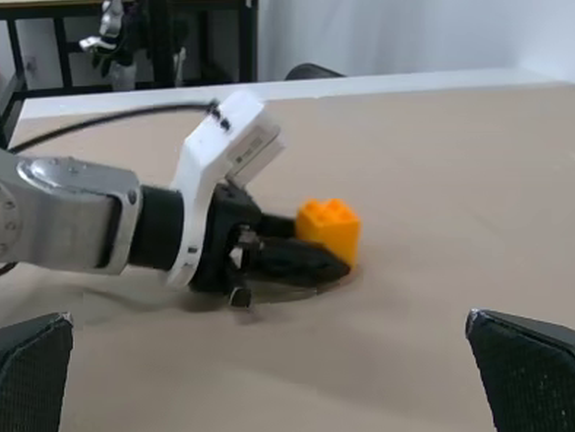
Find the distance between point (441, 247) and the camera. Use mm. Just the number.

425

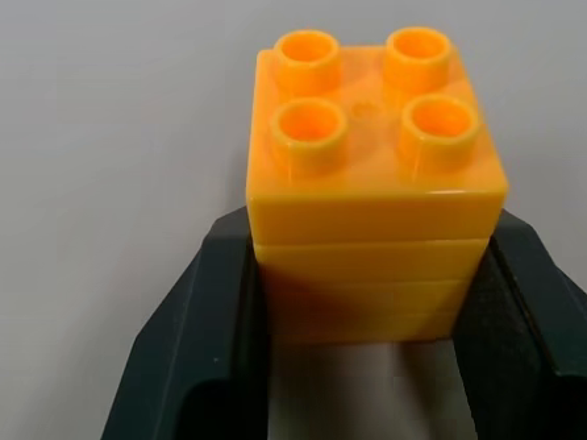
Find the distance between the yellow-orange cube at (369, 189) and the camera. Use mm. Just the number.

63

